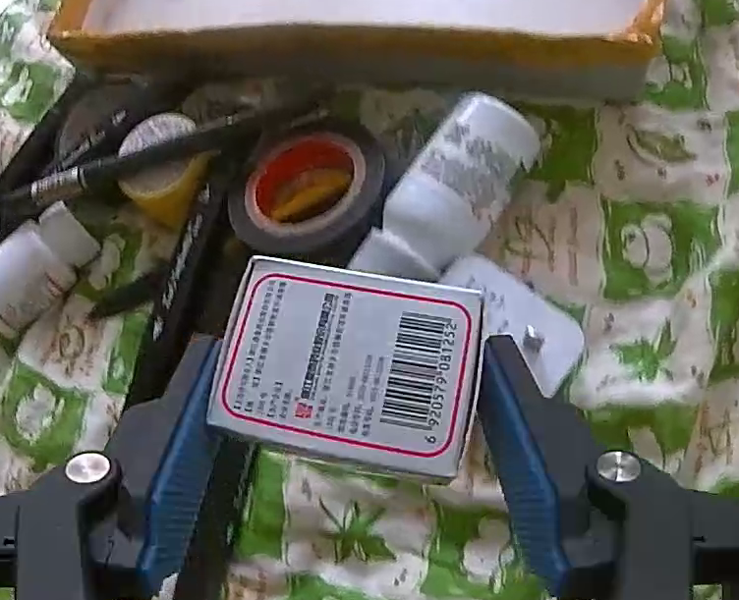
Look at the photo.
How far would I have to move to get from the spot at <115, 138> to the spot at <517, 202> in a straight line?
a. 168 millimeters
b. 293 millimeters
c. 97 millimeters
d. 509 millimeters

a

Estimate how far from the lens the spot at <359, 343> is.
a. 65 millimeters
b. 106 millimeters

b

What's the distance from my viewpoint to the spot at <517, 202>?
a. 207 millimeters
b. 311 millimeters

a

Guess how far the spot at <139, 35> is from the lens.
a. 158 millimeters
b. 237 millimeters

b

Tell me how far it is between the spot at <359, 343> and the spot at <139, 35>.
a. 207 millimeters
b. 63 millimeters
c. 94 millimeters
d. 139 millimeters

a

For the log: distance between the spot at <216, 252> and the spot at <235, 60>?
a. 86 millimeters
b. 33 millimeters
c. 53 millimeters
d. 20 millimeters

a

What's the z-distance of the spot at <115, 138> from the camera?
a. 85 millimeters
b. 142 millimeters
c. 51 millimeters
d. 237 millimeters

d

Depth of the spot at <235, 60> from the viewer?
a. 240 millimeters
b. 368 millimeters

a

